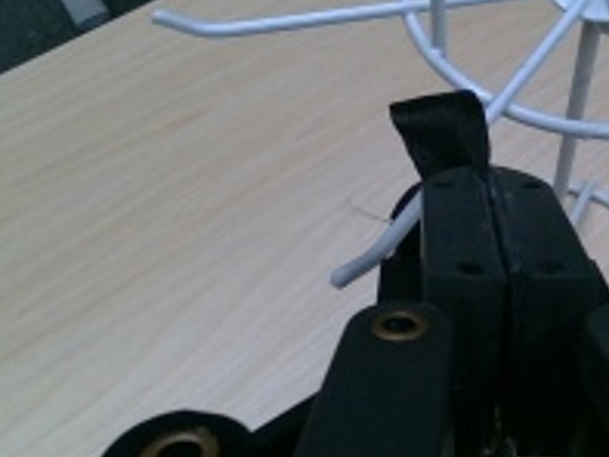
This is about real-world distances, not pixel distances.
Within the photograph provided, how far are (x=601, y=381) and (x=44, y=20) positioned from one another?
5.329 feet

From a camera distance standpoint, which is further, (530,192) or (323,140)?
(323,140)

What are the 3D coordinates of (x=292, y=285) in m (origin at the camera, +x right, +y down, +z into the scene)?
(-0.005, 0.030, 0.361)

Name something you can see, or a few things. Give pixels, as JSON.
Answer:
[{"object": "lower-tier hook", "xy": [378, 257]}]

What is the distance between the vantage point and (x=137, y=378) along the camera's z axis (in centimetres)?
35.2

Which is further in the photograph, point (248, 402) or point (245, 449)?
point (248, 402)

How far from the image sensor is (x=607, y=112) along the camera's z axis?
0.38m

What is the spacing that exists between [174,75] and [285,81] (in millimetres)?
74

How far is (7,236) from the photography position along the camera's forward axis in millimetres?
413

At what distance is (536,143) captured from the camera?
1.236 ft

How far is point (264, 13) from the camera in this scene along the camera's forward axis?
0.47 metres

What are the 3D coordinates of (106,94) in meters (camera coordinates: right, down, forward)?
(-0.123, -0.086, 0.459)

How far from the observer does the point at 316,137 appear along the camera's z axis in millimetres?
409

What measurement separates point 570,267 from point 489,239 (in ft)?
0.04

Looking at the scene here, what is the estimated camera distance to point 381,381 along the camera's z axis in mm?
68

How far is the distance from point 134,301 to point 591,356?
1.071 feet

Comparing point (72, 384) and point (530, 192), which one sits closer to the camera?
point (530, 192)

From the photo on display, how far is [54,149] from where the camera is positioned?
1.449 feet
